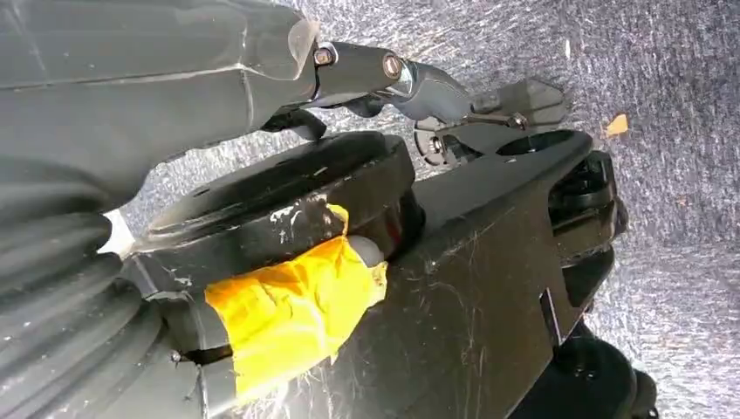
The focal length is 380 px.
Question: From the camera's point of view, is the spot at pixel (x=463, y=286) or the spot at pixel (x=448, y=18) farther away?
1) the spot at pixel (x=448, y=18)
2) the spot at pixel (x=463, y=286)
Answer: 1) the spot at pixel (x=448, y=18)

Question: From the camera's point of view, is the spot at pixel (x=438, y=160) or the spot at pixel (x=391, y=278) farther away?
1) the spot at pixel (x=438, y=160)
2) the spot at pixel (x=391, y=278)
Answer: 1) the spot at pixel (x=438, y=160)

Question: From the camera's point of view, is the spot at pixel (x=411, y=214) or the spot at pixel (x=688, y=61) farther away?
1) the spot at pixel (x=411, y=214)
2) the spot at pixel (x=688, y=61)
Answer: 2) the spot at pixel (x=688, y=61)

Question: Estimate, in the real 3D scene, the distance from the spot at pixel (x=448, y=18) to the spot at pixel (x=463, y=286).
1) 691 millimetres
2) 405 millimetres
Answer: 2) 405 millimetres

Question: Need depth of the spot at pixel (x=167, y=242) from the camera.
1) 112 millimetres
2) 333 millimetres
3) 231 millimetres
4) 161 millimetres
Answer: 1) 112 millimetres

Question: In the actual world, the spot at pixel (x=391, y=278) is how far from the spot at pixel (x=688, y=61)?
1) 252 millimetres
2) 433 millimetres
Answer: 2) 433 millimetres

